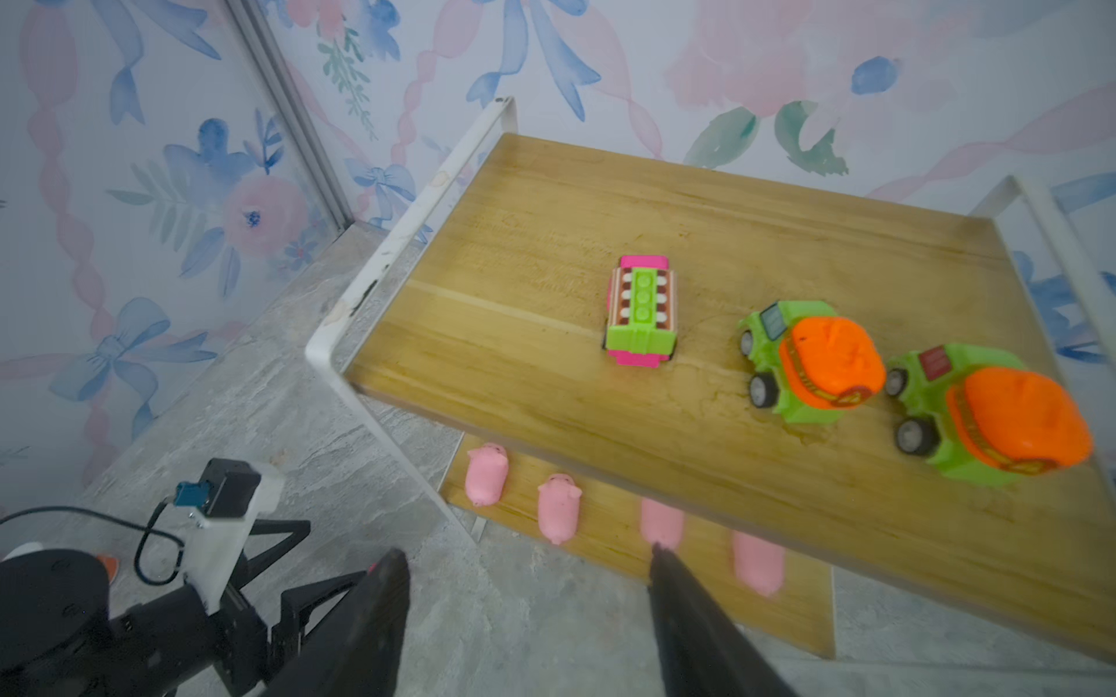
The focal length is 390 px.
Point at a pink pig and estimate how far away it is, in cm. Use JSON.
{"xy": [560, 497], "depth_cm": 28.7}
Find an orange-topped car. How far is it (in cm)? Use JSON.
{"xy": [811, 352], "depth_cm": 13.3}
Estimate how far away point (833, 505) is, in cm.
13.9
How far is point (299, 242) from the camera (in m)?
0.731
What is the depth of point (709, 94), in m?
0.382
